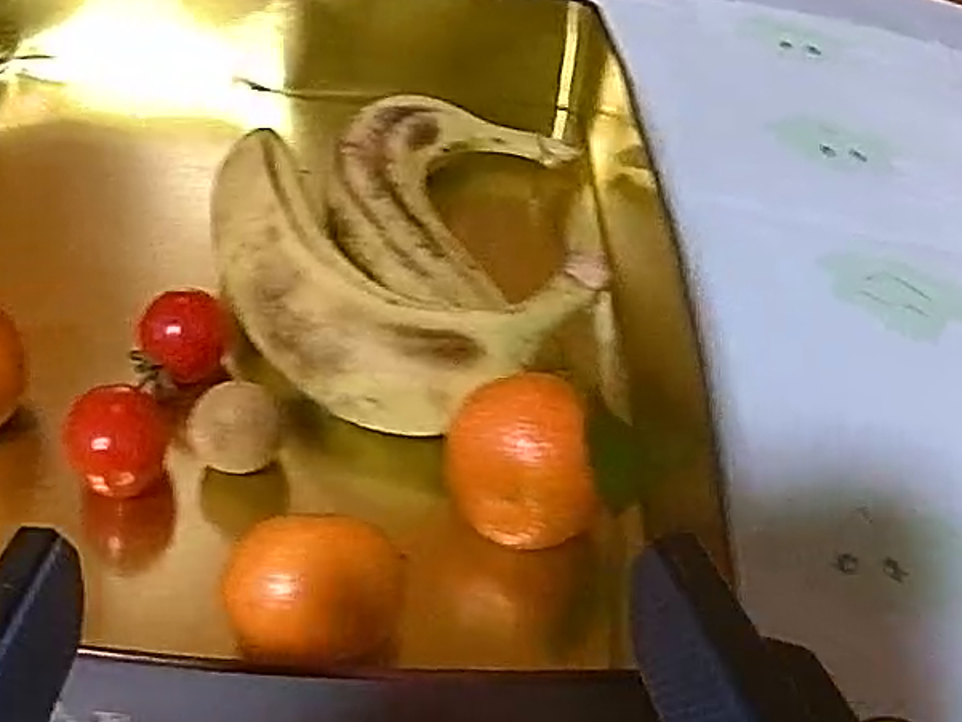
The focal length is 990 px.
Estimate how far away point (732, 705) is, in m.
0.08
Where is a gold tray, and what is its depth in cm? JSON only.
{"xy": [26, 143], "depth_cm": 37.4}
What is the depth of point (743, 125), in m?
0.40
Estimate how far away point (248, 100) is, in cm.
39.6
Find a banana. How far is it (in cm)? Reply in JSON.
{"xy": [381, 361], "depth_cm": 25.0}
